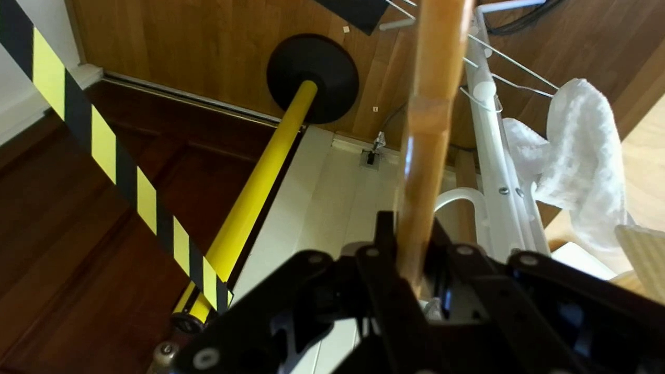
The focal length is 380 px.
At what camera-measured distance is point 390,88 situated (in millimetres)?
1403

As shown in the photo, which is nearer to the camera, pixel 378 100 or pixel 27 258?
pixel 27 258

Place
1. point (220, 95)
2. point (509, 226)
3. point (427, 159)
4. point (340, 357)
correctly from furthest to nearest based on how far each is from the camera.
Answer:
point (220, 95) > point (340, 357) > point (509, 226) > point (427, 159)

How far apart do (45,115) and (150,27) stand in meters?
0.488

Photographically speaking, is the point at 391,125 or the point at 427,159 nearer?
the point at 427,159

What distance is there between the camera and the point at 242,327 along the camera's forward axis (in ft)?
0.302

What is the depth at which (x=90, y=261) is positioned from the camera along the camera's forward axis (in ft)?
3.329

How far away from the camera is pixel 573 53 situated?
120.7 centimetres

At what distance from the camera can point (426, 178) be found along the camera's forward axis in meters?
0.119

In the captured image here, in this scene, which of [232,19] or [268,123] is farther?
[268,123]

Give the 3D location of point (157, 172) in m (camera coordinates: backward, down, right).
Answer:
(-1.295, -0.049, -0.586)

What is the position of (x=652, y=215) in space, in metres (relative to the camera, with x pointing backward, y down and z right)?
(-0.681, 0.051, 0.570)

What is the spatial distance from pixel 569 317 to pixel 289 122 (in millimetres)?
1159

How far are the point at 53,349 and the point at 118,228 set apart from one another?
1.144 feet

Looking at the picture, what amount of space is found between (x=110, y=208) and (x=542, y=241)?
1.162 metres

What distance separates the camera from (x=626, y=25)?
1.128m

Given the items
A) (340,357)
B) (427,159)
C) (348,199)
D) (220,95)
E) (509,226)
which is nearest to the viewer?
(427,159)

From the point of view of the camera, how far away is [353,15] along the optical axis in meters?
1.254

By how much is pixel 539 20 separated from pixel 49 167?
1.578 meters

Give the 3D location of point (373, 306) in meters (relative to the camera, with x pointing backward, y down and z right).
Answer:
(-0.094, 0.029, 0.010)

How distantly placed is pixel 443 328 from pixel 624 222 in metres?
0.429

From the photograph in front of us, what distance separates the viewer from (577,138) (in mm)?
438

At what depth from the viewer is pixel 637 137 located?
1.949 feet
